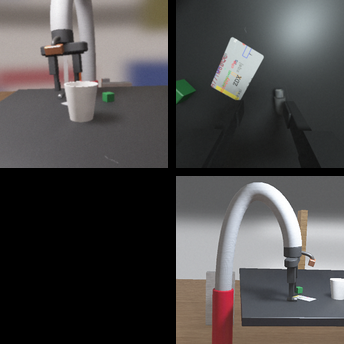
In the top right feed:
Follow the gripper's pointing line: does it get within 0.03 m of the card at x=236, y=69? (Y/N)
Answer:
N
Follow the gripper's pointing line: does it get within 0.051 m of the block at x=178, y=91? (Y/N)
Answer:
N
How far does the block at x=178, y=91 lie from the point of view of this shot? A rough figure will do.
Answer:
Around 0.14 m.
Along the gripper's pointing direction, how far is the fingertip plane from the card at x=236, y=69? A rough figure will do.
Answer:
About 0.03 m along the axis.
